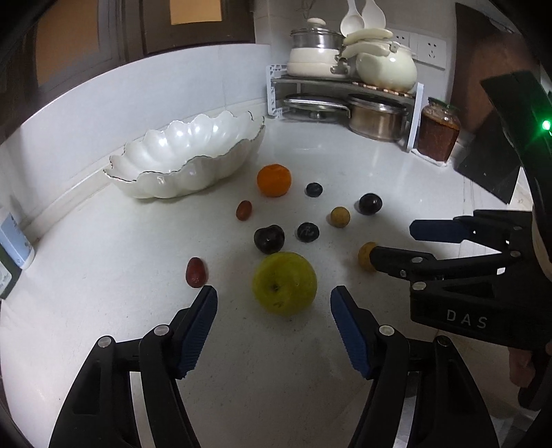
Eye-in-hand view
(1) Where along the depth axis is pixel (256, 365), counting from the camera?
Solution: approx. 0.134 m
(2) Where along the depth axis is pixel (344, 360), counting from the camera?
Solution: approx. 0.131 m
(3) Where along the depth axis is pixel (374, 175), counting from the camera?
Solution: approx. 0.312 m
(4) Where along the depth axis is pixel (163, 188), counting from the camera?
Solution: approx. 0.236 m
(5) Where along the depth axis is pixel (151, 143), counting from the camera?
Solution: approx. 0.367 m
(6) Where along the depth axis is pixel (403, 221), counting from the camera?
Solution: approx. 0.233 m
